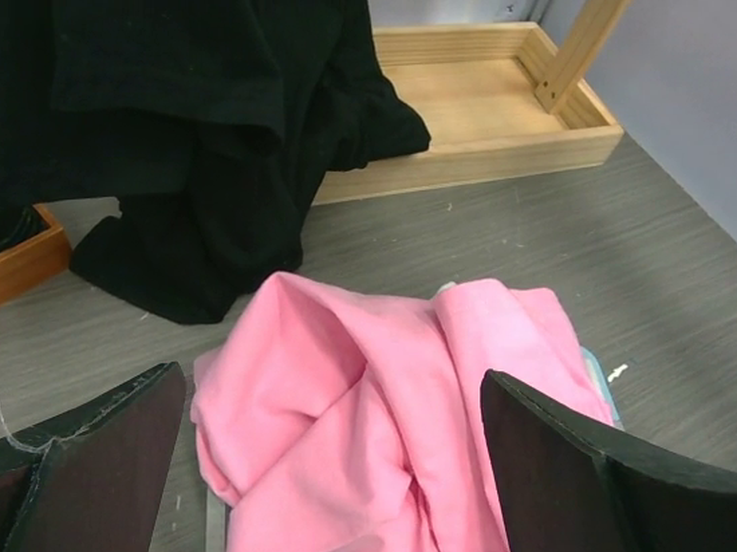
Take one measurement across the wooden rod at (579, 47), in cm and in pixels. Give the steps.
Physical size ≈ 4.4 cm
Edge pixels: (566, 39), (595, 57)
Apparent size = √((595 - 566)² + (57 - 39)²) = 34 px
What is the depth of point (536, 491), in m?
0.109
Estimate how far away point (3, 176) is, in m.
0.259
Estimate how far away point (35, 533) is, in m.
0.077
